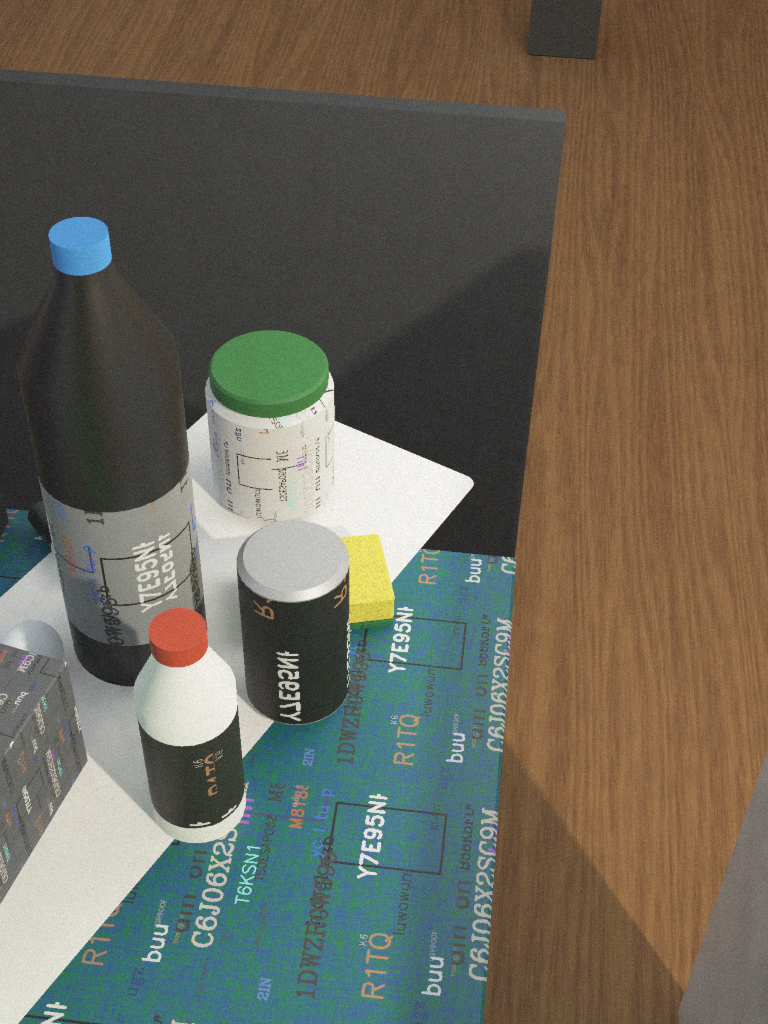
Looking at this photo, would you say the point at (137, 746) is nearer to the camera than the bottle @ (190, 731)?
no
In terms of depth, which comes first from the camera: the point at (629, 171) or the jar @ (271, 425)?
the jar @ (271, 425)
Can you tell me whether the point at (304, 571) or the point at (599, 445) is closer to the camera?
the point at (304, 571)
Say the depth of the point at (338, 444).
approx. 1.073 m
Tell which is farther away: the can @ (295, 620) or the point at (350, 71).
the point at (350, 71)
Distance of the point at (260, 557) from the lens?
approx. 0.815 m
